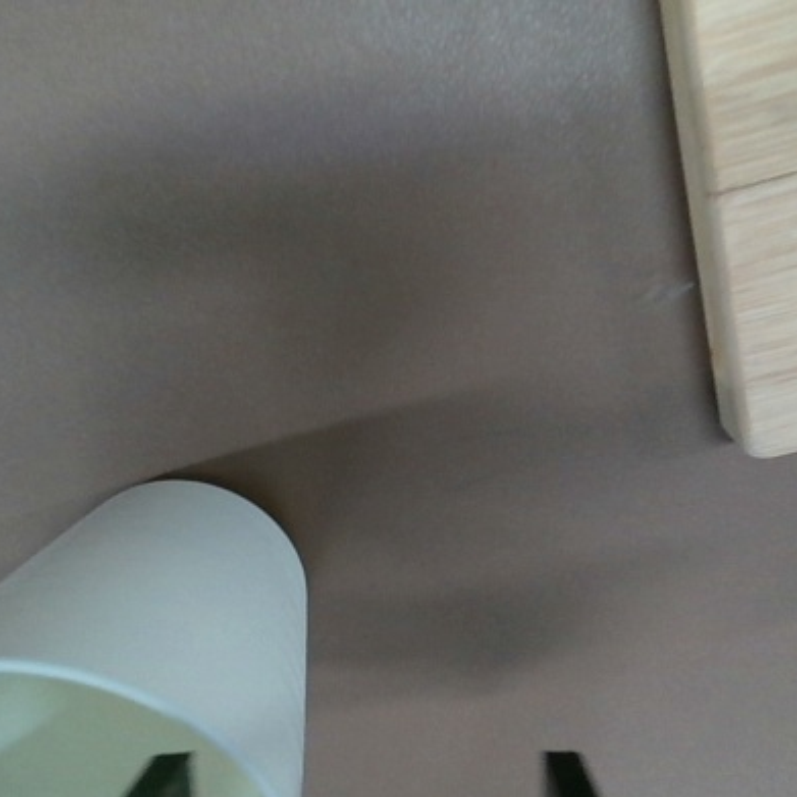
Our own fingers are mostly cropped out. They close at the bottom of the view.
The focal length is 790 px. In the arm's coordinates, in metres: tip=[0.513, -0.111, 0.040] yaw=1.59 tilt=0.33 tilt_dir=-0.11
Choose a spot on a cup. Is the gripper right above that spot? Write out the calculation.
Cup: pixel (104, 632)
Where the gripper would land: (379, 652)
Gap right in the picture ≈ -0.035 m
Gap up in the picture ≈ 0.055 m
Picture right, in the arm's axes = (cos(yaw), sin(yaw)) = (cos(1.59), sin(1.59)) = (-0.019, 1.000)
Picture up, in the arm's axes = (-sin(yaw), cos(yaw)) = (-1.000, -0.019)
Move = gap right × picture right + gap up × picture up = -0.035 × (-0.019, 1.000) + 0.055 × (-1.000, -0.019) = (-0.054, -0.036) m
Target = tip + move = (0.513, -0.111) + (-0.054, -0.036) = (0.459, -0.147) m
Length of the move = √((-0.054)² + (-0.036)²) = 0.065 m
Lined up (within 0.02 m)? 0.065 ≥ 0.02, so no
